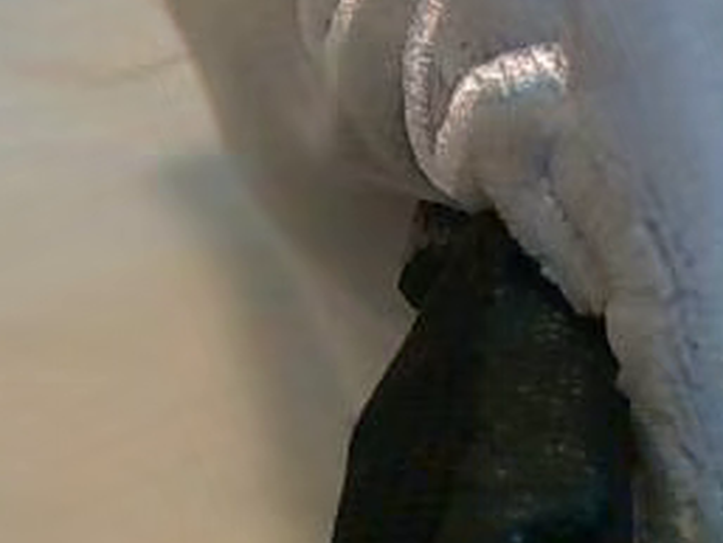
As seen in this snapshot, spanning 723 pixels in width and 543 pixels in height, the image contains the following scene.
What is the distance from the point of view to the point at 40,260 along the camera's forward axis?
1.429ft

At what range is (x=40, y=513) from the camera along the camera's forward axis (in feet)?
1.172

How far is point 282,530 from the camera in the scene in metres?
0.338

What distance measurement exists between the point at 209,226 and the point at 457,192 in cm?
36.3

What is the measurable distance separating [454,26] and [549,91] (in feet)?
0.039

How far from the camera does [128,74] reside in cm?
51.5

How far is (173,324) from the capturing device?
1.317 feet

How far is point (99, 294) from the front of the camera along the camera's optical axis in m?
0.417

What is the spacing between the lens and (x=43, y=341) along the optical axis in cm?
40.5

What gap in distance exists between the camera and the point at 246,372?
1.250 feet

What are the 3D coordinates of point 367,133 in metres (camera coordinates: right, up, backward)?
(0.001, 0.012, -0.095)

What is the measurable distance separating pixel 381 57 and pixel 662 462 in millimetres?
41

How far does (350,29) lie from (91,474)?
0.291 m

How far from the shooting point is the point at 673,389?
0.202 ft

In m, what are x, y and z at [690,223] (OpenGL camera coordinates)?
(0.018, 0.003, -0.062)

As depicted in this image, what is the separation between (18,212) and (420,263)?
15.81 inches

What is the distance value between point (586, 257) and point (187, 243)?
1.216ft

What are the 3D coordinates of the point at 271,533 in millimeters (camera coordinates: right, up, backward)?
(-24, -72, -338)
